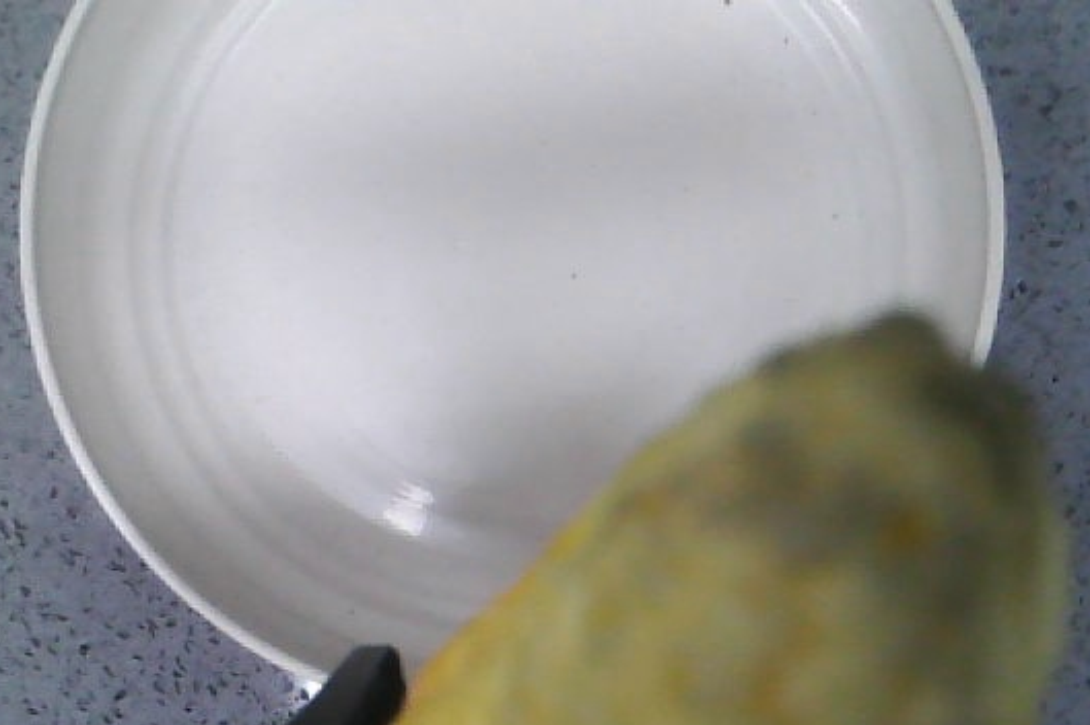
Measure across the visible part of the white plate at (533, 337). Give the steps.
Real size ≈ 18.8 cm
Opposite edges: (33, 337), (988, 337)
Size in the image = 988 - 33 = 955 px
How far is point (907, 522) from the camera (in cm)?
6.0
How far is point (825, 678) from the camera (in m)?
0.060
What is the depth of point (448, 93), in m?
0.221
